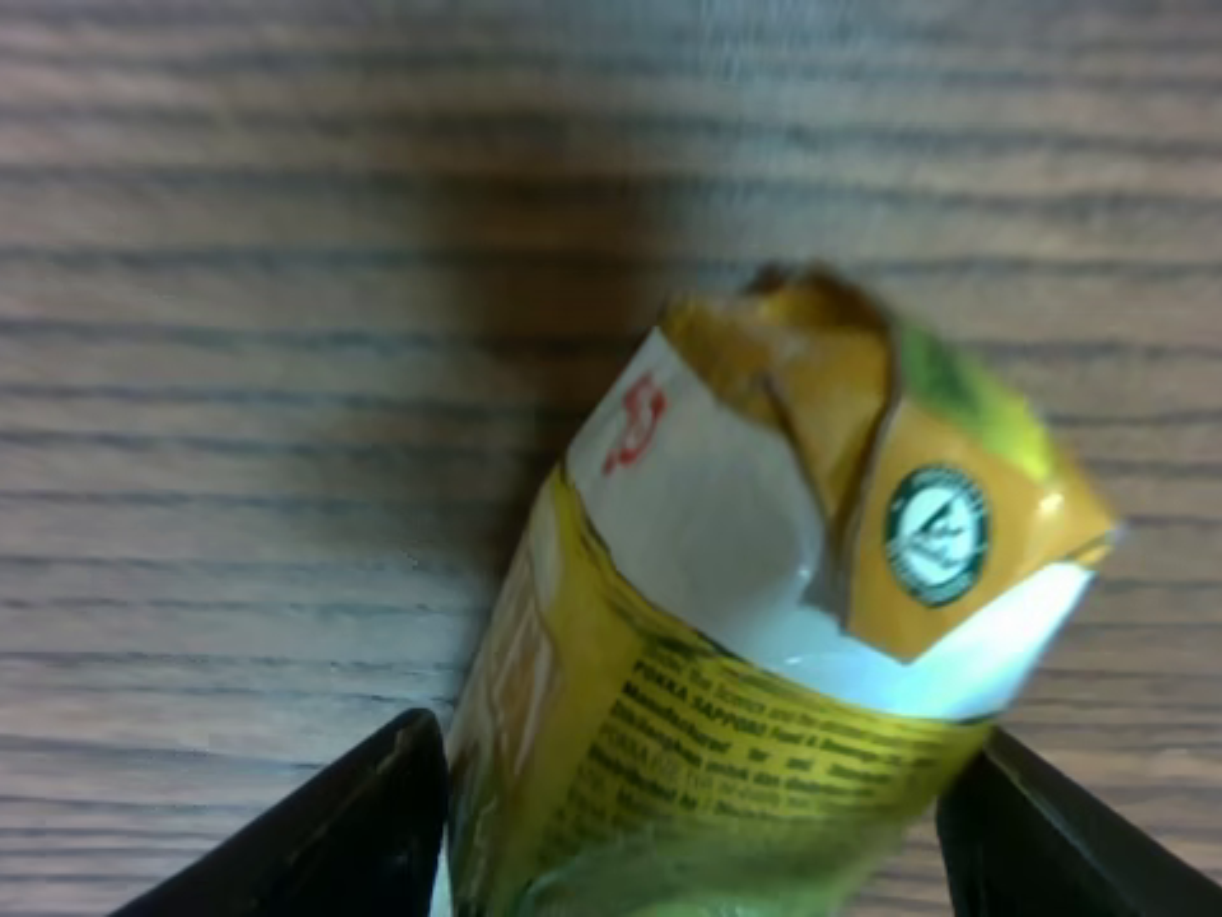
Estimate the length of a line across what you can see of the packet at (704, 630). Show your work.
True size ≈ 4.9 cm
Opposite edges: (533, 513), (941, 791)
Size in the image = √((941 - 533)² + (791 - 513)²) = 494 px
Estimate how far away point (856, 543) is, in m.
0.071
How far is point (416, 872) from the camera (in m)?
0.085
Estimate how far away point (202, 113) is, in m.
0.094
